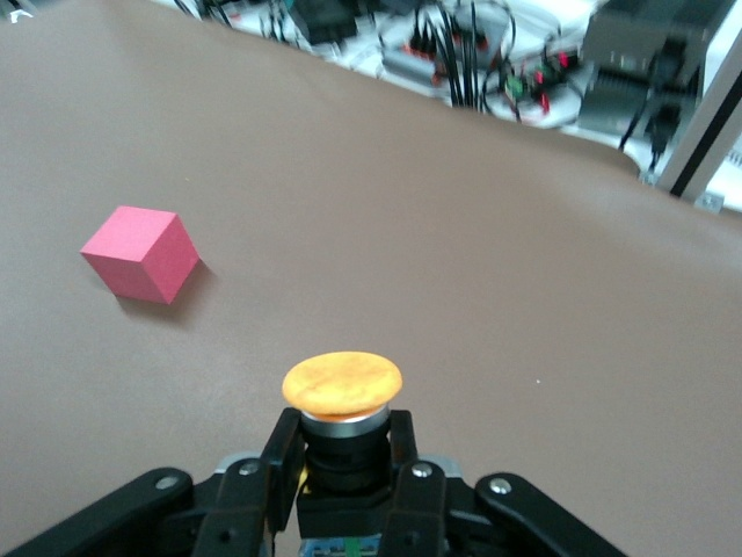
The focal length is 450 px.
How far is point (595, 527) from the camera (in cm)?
27.3
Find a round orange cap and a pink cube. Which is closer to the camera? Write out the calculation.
Round orange cap: at (343, 383), depth ≈ 13.5 cm
Pink cube: at (142, 253), depth ≈ 36.0 cm
Compare the depths: 13.5 < 36.0
Closer: round orange cap
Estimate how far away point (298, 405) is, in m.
0.133
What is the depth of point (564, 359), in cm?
34.6
